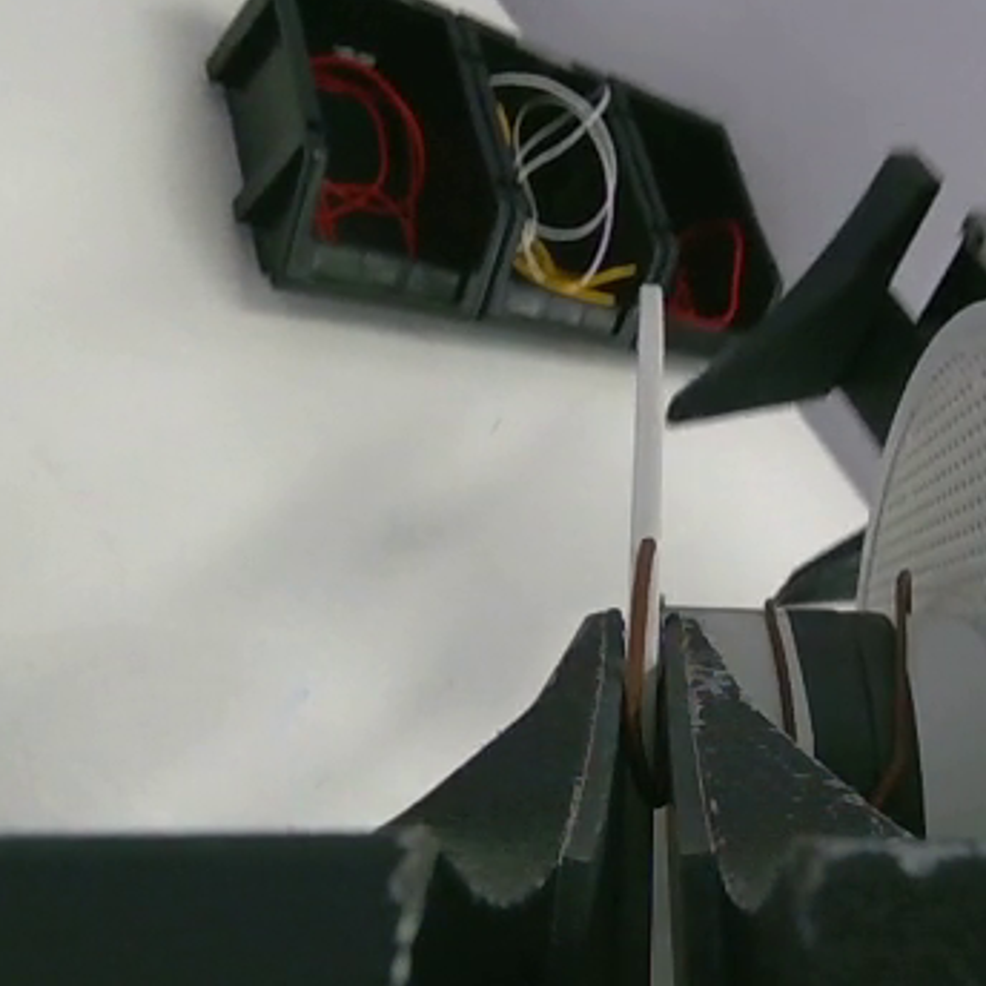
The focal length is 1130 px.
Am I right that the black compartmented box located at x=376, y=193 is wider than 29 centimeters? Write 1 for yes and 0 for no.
0

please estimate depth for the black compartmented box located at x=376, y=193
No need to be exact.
approx. 62 centimeters

